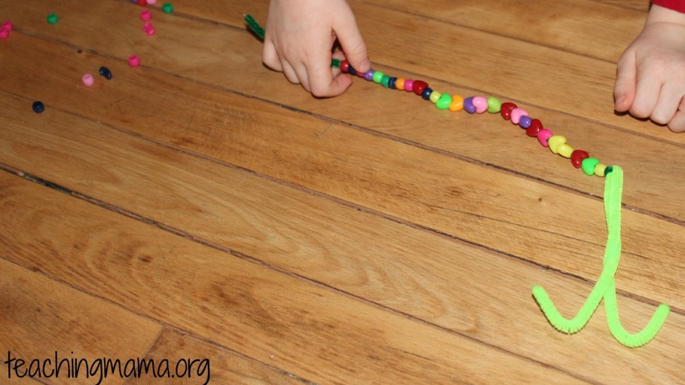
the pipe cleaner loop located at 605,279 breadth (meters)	0.082
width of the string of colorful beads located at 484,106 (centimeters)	1.2
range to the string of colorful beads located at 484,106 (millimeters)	802
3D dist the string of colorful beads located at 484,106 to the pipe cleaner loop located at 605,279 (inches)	6.4
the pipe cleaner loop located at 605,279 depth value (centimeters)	70.2
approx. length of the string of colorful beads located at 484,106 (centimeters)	26.9
